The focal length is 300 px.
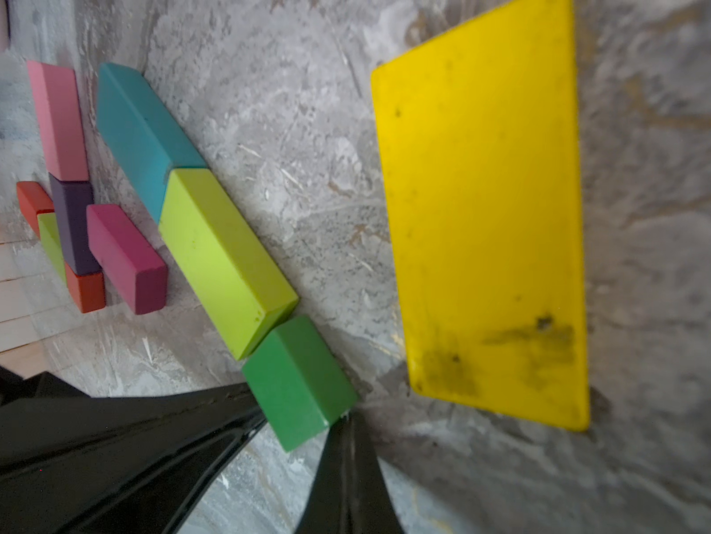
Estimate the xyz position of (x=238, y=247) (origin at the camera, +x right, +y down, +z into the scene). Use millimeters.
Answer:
(-39, -6, 98)

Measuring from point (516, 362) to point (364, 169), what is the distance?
5.3 cm

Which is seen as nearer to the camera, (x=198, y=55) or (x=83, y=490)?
(x=83, y=490)

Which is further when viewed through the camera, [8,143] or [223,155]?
[8,143]

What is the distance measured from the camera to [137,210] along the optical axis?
0.161 metres

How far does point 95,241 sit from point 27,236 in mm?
342

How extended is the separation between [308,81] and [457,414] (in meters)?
0.091

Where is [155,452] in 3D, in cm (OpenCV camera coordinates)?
(-6.0, 5.2, 8.9)

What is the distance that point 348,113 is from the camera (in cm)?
7.6

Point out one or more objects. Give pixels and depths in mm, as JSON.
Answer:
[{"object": "pink brick", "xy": [58, 120], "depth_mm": 171}]

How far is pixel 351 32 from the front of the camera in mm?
71

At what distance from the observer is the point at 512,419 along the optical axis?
0.070 m

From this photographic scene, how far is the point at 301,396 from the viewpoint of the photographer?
0.088 m

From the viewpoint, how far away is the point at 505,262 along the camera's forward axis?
49 mm

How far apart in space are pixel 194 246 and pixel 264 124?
4.6 cm

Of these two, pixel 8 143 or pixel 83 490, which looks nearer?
pixel 83 490

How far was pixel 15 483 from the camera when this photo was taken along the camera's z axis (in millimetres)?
70

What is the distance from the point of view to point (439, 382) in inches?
2.39
